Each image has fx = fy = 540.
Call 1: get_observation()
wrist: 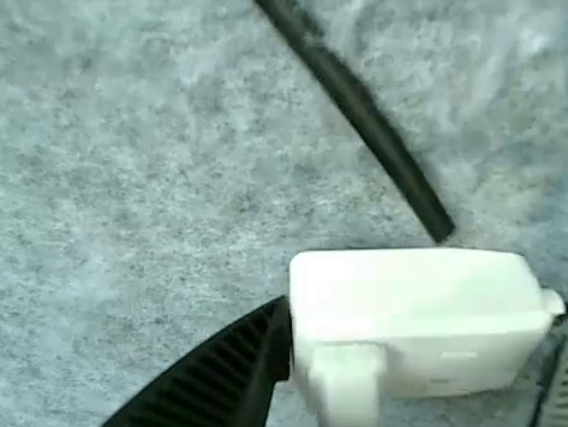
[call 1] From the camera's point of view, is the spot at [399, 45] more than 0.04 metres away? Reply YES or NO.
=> YES
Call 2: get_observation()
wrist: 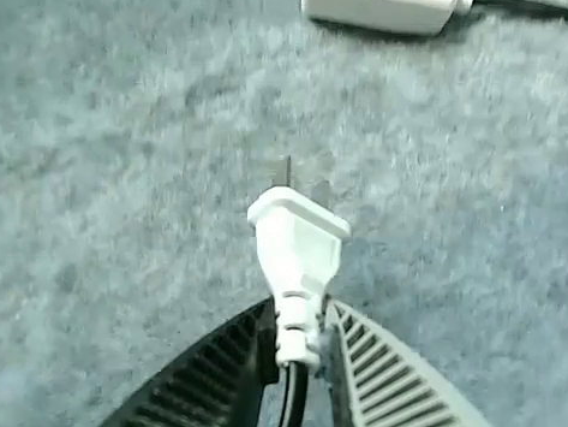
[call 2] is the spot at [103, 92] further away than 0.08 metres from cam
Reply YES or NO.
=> YES
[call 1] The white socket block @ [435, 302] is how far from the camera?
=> I'd estimate 0.102 metres.
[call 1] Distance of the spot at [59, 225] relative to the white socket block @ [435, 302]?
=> Close to 0.083 metres.
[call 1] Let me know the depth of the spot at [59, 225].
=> Looks like 0.123 metres.
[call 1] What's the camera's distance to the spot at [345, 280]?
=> Estimated at 0.107 metres.
